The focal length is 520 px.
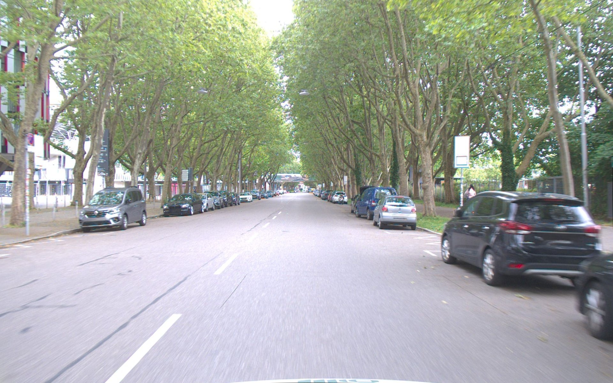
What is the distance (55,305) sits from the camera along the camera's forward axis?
22.8ft

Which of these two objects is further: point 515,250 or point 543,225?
point 515,250

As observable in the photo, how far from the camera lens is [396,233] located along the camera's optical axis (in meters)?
20.1

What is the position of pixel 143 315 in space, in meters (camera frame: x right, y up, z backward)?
(-2.04, -1.47, -6.28)

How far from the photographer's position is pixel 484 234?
31.4 feet

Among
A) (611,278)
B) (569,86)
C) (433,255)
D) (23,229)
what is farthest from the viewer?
(569,86)

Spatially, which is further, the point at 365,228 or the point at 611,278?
the point at 365,228

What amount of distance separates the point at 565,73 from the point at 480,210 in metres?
32.6

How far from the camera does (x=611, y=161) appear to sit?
22621mm

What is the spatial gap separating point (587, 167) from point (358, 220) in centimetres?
1181

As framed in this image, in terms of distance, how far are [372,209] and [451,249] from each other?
17.8 m

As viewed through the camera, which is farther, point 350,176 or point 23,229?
point 350,176

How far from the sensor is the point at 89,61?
20349 millimetres

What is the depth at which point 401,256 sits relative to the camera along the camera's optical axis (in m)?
12.7

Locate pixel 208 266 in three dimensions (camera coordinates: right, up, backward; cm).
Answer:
(-208, -150, -1040)

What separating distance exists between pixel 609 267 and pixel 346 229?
15789mm

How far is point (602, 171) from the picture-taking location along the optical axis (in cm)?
2553

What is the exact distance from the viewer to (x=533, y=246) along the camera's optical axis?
7.84 meters

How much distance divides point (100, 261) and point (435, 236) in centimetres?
1201

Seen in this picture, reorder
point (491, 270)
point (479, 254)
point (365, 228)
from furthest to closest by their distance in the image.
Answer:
point (365, 228), point (479, 254), point (491, 270)

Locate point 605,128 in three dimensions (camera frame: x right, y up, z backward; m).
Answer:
(15.52, 2.99, -27.19)

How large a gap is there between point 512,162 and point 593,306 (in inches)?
1225

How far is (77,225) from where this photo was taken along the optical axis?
2438 centimetres
